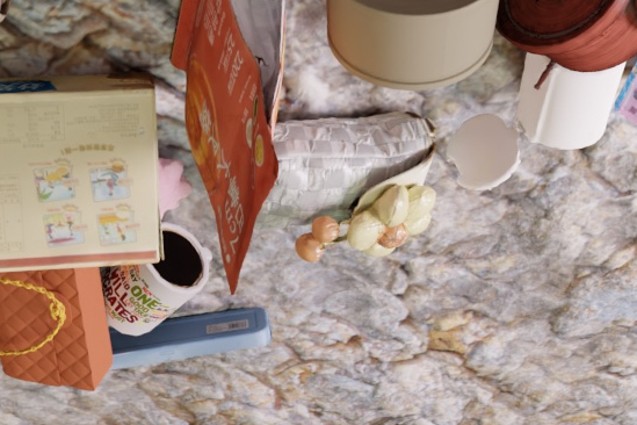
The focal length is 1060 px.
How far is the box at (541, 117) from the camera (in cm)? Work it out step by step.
Edges: (443, 150), (624, 71)
Physical size ≈ 16.4 cm
Size in pixels = √((624 − 443)² + (150 − 71)²) = 197 px
Distance = focal length × physical size ÷ size in pixels = 1060 × 16.4 ÷ 197 = 88.2 cm
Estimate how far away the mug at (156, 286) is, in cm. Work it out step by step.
Edges: (109, 326), (205, 248)
Physical size ≈ 11.9 cm
Size in pixels = √((205 − 109)² + (326 − 248)²) = 124 px
Distance = focal length × physical size ÷ size in pixels = 1060 × 11.9 ÷ 124 = 101.7 cm
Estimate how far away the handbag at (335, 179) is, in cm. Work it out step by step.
Edges: (275, 155), (436, 142)
Physical size ≈ 13.9 cm
Size in pixels = √((436 − 275)² + (155 − 142)²) = 162 px
Distance = focal length × physical size ÷ size in pixels = 1060 × 13.9 ÷ 162 = 91.0 cm
